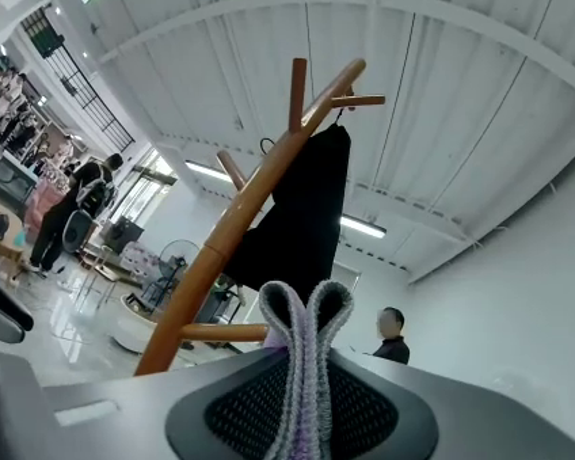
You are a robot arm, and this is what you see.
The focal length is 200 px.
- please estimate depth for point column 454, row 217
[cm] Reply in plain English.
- Approximately 187 cm.
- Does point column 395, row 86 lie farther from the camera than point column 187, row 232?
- no
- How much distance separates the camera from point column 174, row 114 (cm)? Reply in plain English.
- Looks like 300 cm.
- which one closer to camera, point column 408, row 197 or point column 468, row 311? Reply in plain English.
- Point column 468, row 311 is closer to the camera.
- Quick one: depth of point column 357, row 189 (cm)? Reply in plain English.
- About 234 cm.
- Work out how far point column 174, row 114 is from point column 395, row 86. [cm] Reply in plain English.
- I get 327 cm.
